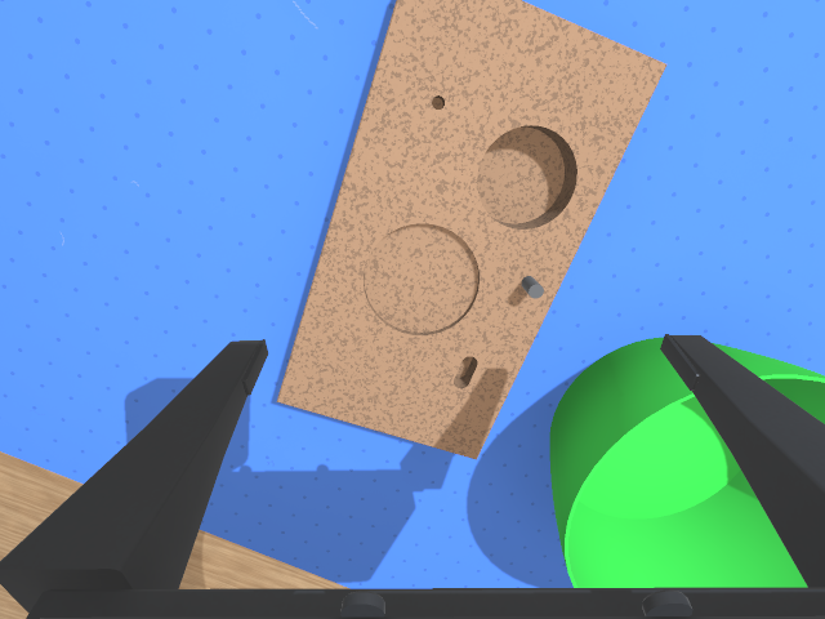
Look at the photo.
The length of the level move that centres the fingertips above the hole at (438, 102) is 5.8cm.
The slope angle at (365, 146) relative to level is 0 degrees.
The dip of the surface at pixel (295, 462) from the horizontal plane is 0 degrees.
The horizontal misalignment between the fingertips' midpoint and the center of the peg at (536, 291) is 3.3cm.
